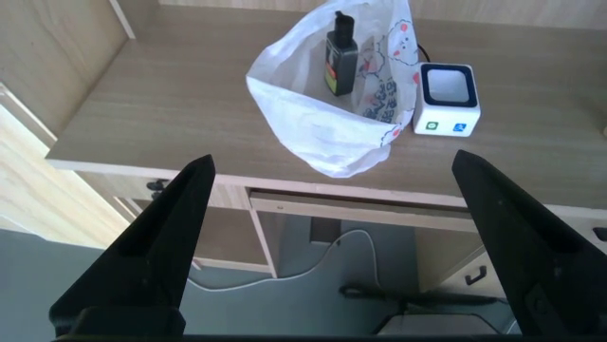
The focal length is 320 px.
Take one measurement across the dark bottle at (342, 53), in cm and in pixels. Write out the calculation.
Real size ≈ 5.6 cm
Edge pixels: (325, 53), (357, 53)
Size in the image = 357 − 325 = 32 px
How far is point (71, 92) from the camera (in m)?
0.579
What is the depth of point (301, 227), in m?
1.206
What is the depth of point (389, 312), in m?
1.038
